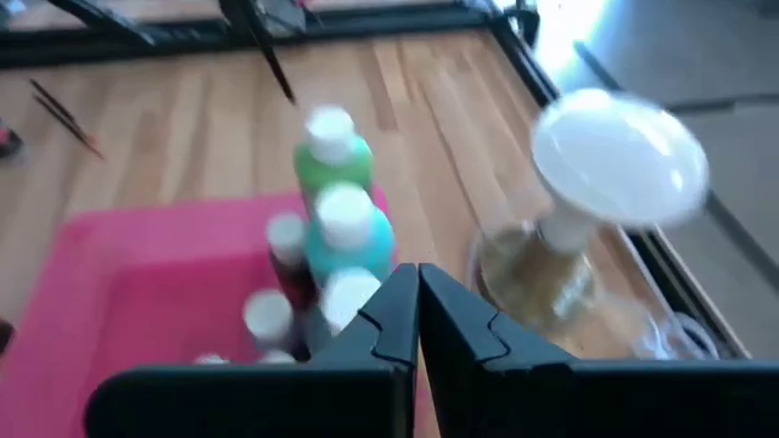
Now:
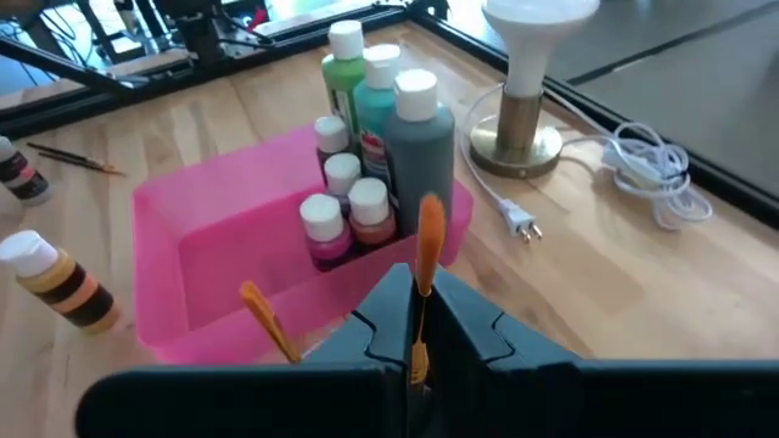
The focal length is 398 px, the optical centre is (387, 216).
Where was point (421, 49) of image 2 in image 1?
[484, 78]
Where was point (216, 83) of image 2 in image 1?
[243, 56]
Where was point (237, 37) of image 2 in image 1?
[281, 11]
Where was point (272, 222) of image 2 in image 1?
[220, 283]
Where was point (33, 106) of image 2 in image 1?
[54, 35]
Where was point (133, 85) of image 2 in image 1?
[152, 40]
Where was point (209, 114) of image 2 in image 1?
[219, 101]
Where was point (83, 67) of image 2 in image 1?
[101, 11]
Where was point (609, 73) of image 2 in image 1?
[726, 111]
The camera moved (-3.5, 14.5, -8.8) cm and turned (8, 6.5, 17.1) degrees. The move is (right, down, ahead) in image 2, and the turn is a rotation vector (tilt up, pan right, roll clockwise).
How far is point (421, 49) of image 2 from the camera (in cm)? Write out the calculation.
Match in image 1: (484, 78)
Lens distortion: small
Corrected for the turn = (484, 78) rotated by (-8, -6.5, -17.1) degrees = (401, 124)
Disparity in y = 124 - 49 = 75 px
Pixels from centre = 124 - 216 = -92 px
Depth = (focal length * move down - pixels from centre * move ahead) / disparity = (398 * 14.5 - (-92) * (-8.8)) / 75 = (5771 - 809.6) / 75 = 4961.4 / 75 = 66.2 cm
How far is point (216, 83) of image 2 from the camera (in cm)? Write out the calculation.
Match in image 1: (243, 56)
Lens distortion: small
Corrected for the turn = (243, 56) rotated by (-8, -6.5, -17.1) degrees = (163, 166)
Disparity in y = 166 - 83 = 83 px
Pixels from centre = 166 - 216 = -50 px
Depth = (focal length * move down - pixels from centre * move ahead) / disparity = (398 * 14.5 - (-50) * (-8.8)) / 83 = (5771 - 440) / 83 = 5331 / 83 = 64.2 cm
